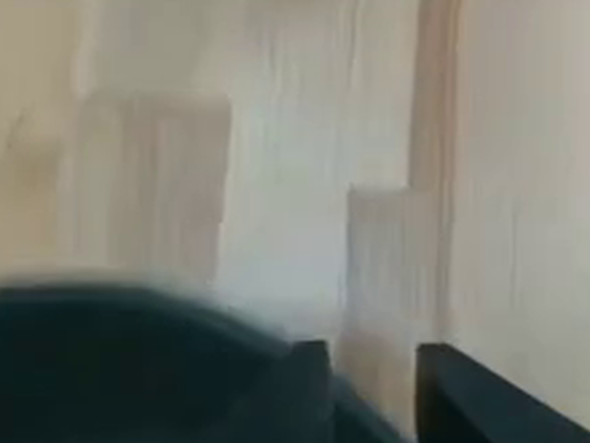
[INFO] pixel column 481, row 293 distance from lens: 19.6 cm
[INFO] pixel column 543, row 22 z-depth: 20.2 cm
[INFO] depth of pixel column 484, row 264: 19.7 cm
